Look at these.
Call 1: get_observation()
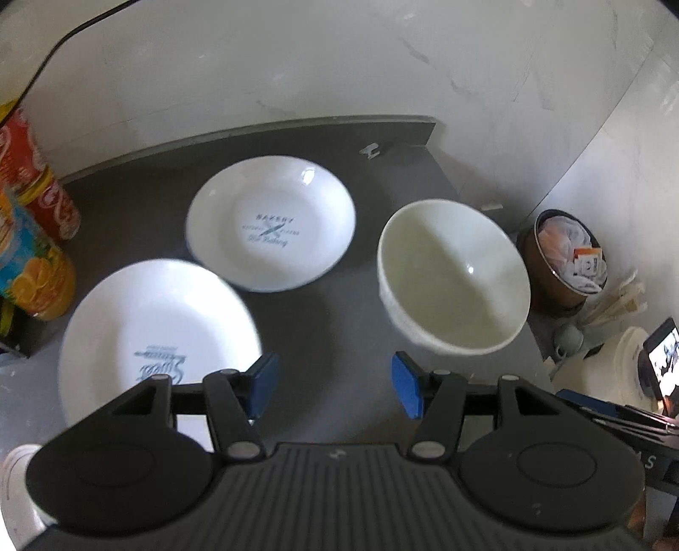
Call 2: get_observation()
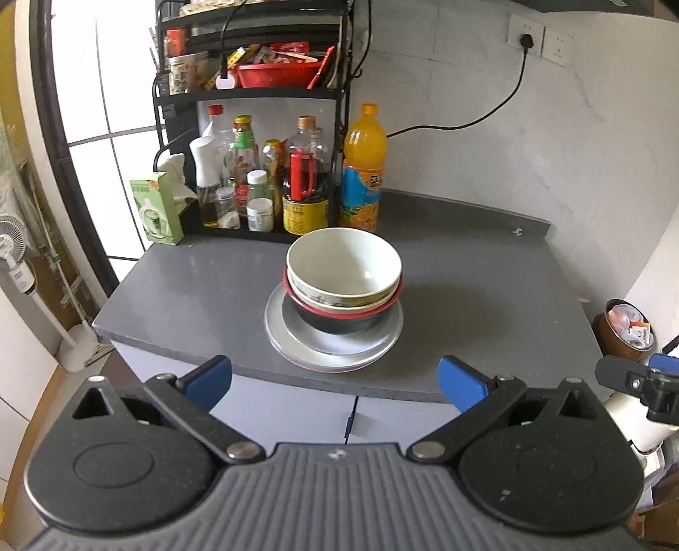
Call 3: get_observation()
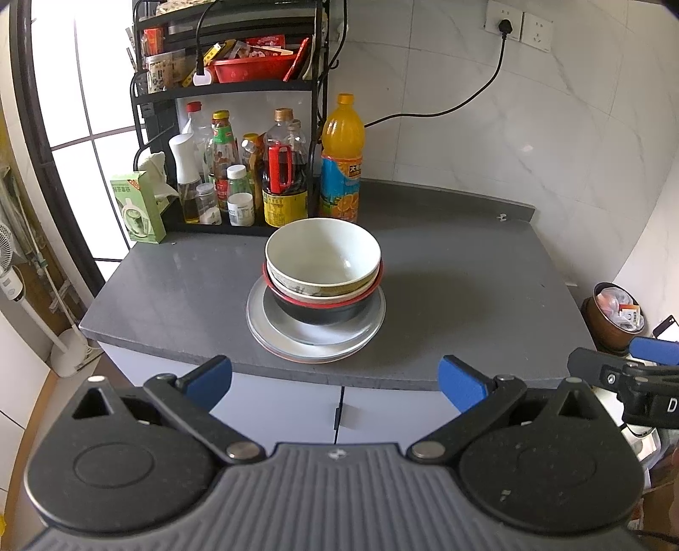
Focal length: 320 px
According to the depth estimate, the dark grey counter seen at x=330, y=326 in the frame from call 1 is thirty centimetres from the camera.
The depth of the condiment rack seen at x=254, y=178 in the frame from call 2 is sixty centimetres.
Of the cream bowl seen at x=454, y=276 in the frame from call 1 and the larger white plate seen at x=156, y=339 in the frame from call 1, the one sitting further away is the cream bowl.
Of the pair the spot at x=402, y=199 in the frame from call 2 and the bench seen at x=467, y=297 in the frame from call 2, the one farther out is the spot at x=402, y=199 in the frame from call 2.
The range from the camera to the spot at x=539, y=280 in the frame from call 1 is sixty centimetres.
